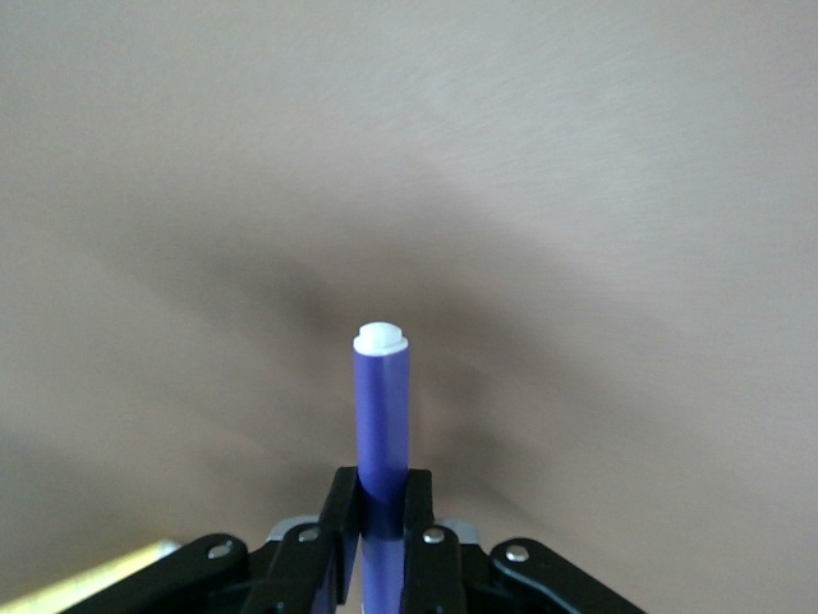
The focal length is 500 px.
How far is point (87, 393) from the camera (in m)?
0.182
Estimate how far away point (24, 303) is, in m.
0.176
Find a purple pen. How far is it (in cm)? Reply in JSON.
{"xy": [381, 348], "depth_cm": 13.5}
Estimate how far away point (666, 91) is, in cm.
14.3
